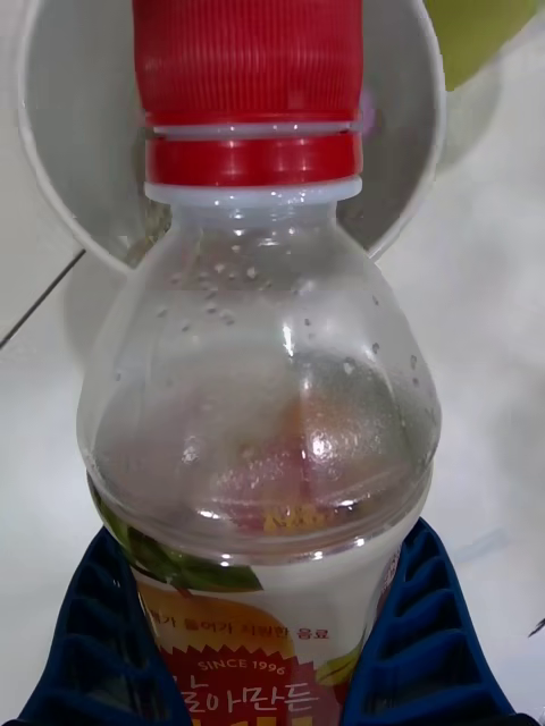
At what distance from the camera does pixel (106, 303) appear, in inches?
approximately 16.8 inches
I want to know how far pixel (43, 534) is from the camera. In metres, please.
approximately 0.426 metres
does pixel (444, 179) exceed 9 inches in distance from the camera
yes
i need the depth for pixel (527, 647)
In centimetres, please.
approximately 47.0 centimetres
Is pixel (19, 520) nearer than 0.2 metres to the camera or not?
no
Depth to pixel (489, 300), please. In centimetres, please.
approximately 45.9 centimetres
